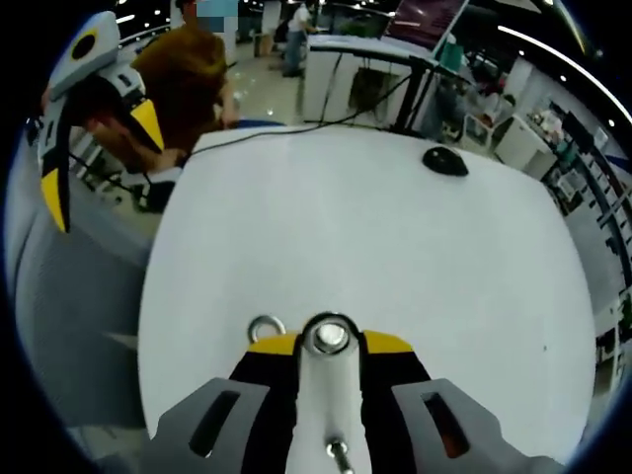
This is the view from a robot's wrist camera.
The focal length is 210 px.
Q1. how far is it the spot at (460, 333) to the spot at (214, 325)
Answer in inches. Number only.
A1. 10.5

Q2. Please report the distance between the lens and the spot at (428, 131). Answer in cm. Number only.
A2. 155.9

